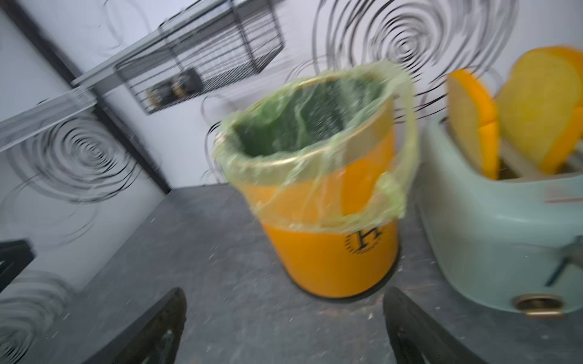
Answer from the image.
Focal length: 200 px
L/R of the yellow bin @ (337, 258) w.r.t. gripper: right
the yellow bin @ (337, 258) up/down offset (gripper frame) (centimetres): down: 11
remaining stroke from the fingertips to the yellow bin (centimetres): 13
